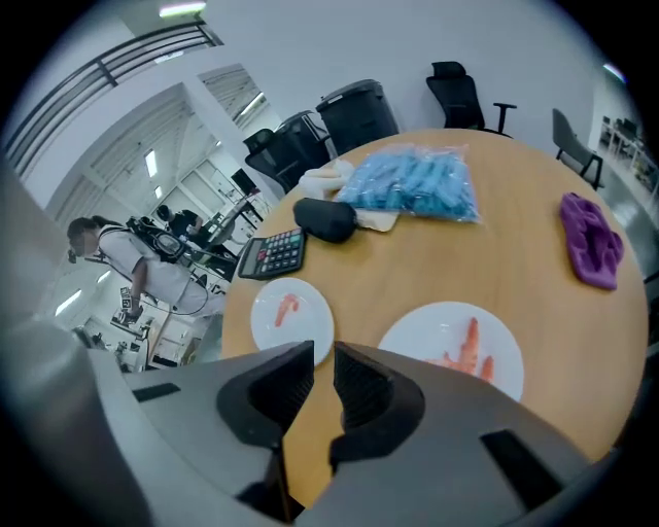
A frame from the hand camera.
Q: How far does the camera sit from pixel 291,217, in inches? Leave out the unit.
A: 16.7
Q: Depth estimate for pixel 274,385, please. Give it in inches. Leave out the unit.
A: 2.5
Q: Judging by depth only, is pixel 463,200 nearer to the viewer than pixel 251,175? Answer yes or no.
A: Yes.
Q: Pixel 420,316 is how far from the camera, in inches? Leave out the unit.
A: 5.7
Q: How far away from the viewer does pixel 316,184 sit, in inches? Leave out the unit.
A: 13.8
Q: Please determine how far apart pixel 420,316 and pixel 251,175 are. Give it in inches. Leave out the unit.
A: 94.9
